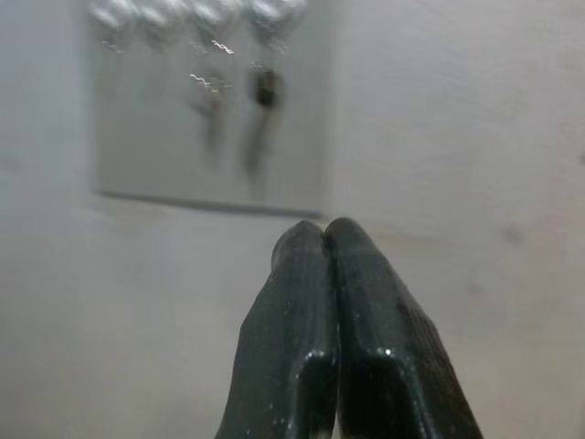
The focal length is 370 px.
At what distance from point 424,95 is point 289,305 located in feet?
1.12

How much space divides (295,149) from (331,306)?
33.6 centimetres

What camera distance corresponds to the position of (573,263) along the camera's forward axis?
13.73 inches

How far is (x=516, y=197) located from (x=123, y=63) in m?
0.44

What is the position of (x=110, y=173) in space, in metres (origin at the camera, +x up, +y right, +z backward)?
(0.050, -0.231, -0.468)

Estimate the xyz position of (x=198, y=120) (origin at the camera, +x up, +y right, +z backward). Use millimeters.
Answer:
(103, -103, -411)

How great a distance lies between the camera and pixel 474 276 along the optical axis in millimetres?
375

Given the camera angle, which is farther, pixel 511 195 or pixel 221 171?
pixel 221 171

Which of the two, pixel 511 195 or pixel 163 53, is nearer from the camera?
pixel 511 195

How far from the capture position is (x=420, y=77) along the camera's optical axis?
1.143ft

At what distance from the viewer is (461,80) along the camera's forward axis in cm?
34.1

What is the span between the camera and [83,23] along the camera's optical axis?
427 millimetres

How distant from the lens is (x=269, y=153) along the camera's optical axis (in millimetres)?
398

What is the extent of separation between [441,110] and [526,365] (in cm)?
27.9

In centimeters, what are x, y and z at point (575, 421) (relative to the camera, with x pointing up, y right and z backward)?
(-21.6, 29.4, -37.9)

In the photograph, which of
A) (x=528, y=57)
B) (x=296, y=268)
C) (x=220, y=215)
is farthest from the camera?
(x=220, y=215)

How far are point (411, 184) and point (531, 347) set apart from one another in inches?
8.28

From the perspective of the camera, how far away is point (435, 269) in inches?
15.06

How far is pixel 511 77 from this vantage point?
0.33 meters

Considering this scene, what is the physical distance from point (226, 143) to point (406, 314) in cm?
37.0

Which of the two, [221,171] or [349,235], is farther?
[221,171]

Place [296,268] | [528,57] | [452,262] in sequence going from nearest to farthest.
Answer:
[296,268] < [528,57] < [452,262]

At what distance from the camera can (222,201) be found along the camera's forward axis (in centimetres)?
42.8
